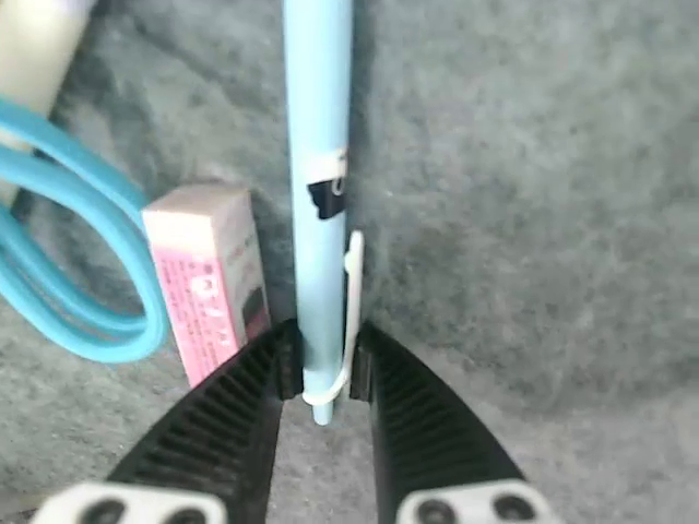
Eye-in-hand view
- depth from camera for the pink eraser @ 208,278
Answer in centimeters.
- 9.8 cm
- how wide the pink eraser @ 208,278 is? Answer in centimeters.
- 2.1 cm
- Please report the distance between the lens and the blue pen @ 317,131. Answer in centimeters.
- 8.4 cm
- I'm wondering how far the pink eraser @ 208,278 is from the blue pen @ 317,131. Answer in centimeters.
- 3.7 cm
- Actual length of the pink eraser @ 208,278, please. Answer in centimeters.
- 3.8 cm
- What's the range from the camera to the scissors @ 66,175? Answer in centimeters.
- 9.5 cm
